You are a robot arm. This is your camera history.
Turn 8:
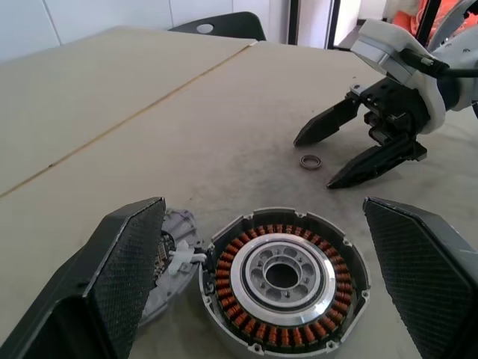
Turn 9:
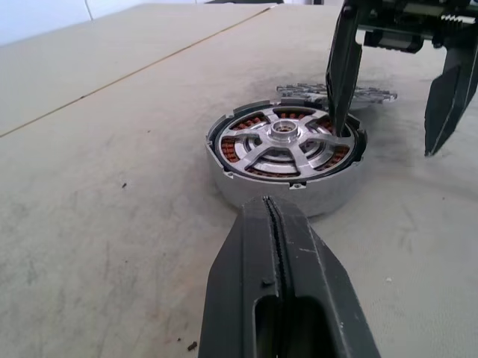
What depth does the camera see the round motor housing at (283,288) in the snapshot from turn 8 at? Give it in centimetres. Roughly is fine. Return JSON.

{"estimate_cm": 15}

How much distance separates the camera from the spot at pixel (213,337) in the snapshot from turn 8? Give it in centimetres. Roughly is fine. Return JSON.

{"estimate_cm": 16}

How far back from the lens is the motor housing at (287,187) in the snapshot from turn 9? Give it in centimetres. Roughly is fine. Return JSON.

{"estimate_cm": 13}

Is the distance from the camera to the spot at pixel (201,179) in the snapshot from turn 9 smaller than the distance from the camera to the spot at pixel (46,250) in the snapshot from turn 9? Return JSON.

{"estimate": false}

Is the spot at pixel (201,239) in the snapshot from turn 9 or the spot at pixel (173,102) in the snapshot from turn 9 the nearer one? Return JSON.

{"estimate": "spot at pixel (201,239) in the snapshot from turn 9"}

